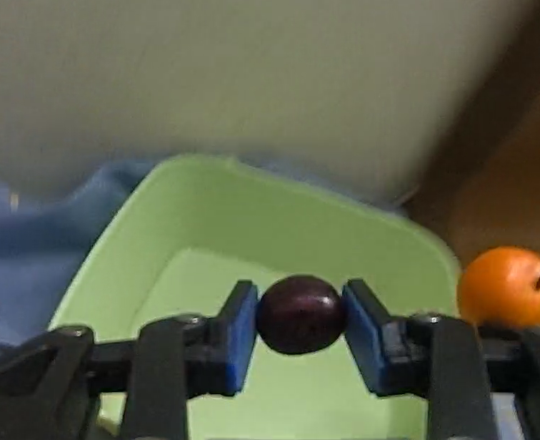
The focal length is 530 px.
the point at 428,55 range from camera: 27.9 centimetres.
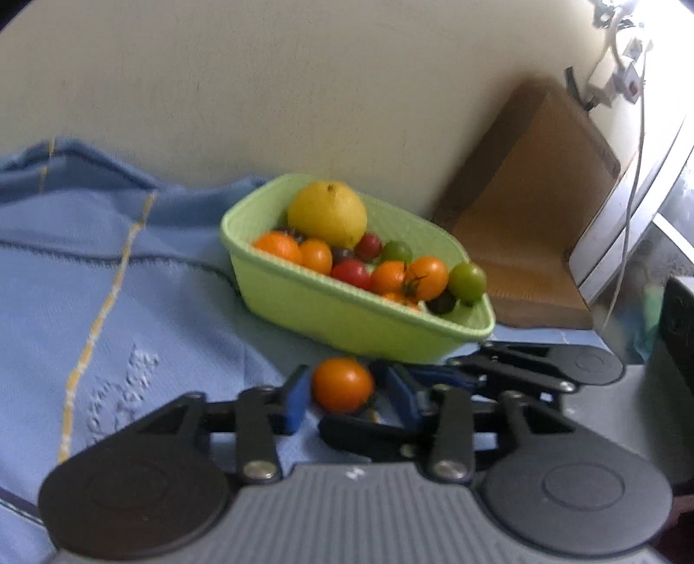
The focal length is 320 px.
the point at 589,417 range from camera: 10.5 centimetres.
